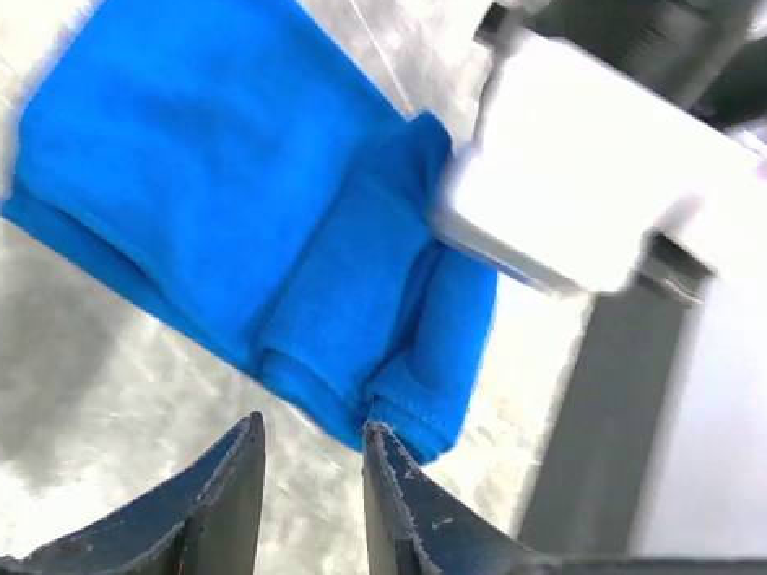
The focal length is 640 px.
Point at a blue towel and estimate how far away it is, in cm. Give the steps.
Location: (213, 161)
Edges: (68, 48), (486, 329)
Span in the image = √((486 - 68)² + (329 - 48)²) = 504 px
True span ≈ 19.7 cm
Depth = focal length × true span / span in the image = 640 × 19.7 / 504 = 25.0 cm
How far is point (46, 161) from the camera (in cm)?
22.2
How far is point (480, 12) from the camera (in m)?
0.360
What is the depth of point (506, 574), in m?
0.035
